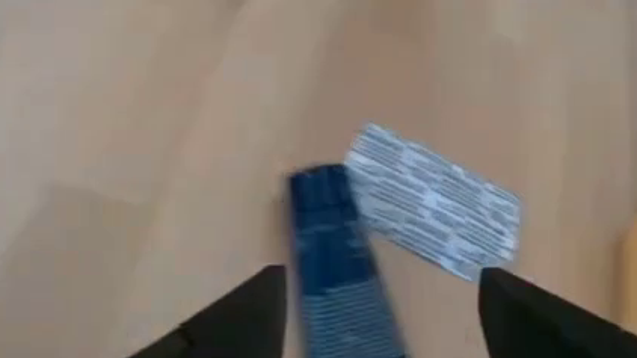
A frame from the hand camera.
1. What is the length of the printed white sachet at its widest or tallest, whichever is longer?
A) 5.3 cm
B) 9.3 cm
B)
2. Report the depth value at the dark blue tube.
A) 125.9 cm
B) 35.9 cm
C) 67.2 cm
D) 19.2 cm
D)
